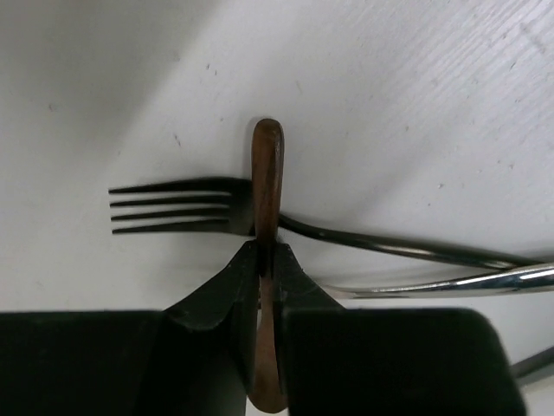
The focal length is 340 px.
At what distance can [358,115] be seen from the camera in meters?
0.115

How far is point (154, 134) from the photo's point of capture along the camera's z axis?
0.401 ft

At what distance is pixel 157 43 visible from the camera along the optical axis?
0.105m

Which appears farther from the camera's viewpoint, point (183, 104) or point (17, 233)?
point (17, 233)

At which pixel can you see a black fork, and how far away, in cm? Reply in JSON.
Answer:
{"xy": [177, 206], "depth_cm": 13.8}

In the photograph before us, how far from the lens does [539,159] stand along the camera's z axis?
0.121 meters

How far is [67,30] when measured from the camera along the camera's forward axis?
0.104 m

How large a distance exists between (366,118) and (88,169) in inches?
4.19

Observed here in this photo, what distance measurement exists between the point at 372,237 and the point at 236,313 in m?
0.084

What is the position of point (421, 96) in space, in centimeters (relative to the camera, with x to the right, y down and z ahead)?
(4.7, -3.8, 11.1)

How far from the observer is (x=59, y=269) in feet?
0.533

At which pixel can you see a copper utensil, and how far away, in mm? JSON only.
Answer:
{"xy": [267, 169], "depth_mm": 118}

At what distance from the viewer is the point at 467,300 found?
0.163 meters

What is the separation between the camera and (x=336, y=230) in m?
0.143

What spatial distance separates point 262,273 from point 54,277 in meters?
0.107

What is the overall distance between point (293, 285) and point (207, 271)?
0.076m

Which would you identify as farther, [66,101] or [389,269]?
[389,269]

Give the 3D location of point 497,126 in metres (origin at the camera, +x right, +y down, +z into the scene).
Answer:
(0.075, -0.030, 0.115)

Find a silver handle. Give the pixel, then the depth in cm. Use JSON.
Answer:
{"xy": [459, 281], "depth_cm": 15.3}

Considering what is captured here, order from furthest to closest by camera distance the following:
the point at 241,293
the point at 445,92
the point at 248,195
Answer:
the point at 248,195 → the point at 445,92 → the point at 241,293
